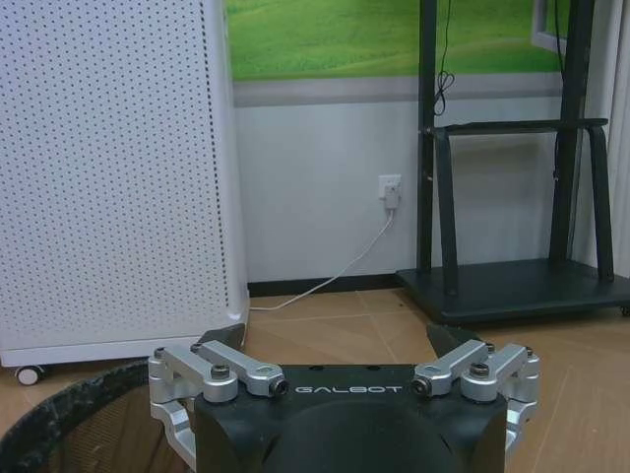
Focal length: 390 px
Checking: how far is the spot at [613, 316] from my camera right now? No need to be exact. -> Its depth is about 46 in.
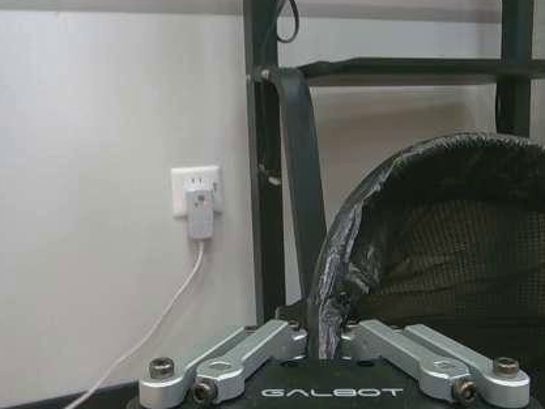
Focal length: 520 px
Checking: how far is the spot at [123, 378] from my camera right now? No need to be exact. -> Its depth is about 36 in.
